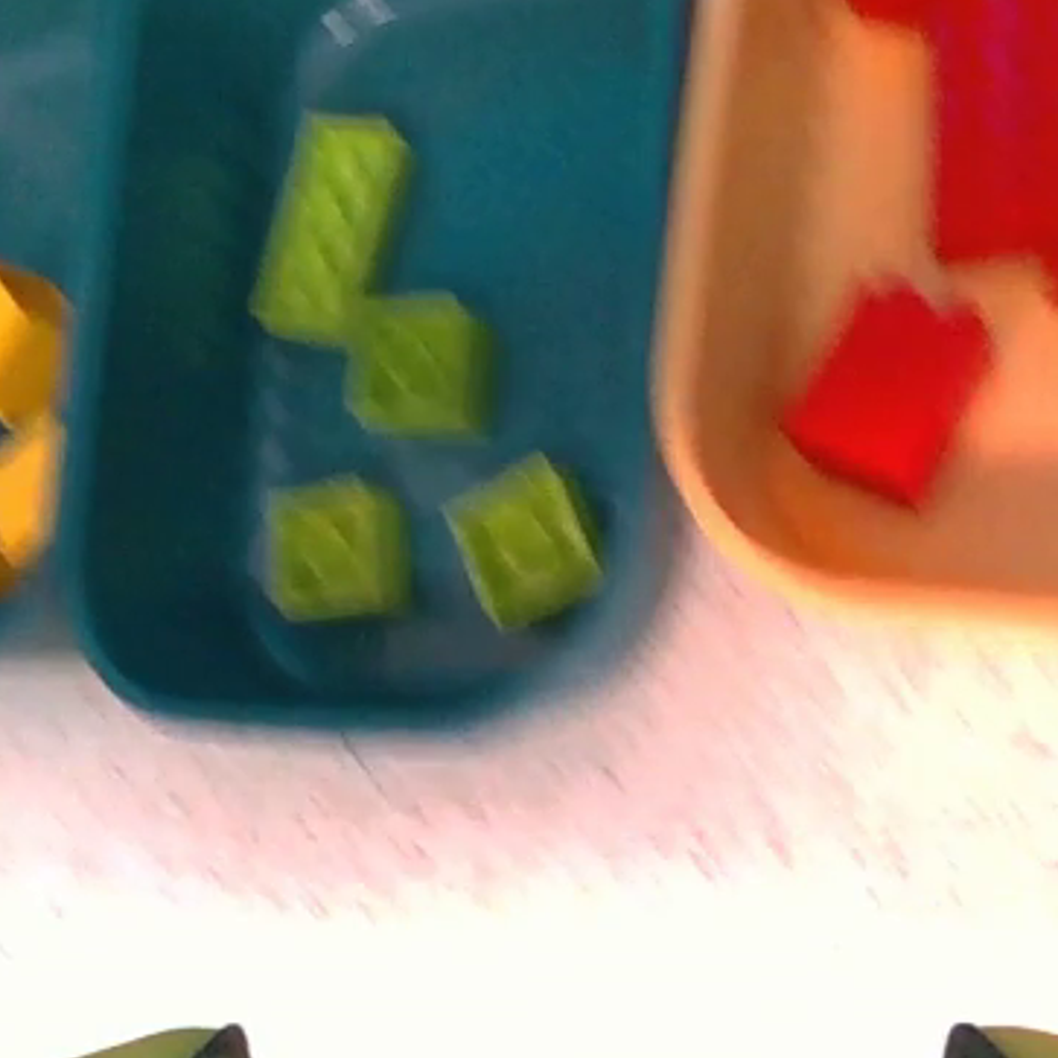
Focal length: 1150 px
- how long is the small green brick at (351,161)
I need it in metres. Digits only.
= 0.069
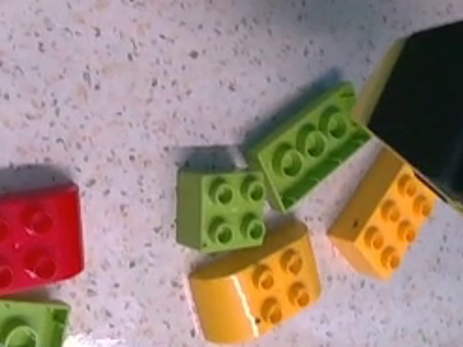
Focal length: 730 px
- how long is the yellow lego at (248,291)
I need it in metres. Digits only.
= 0.057
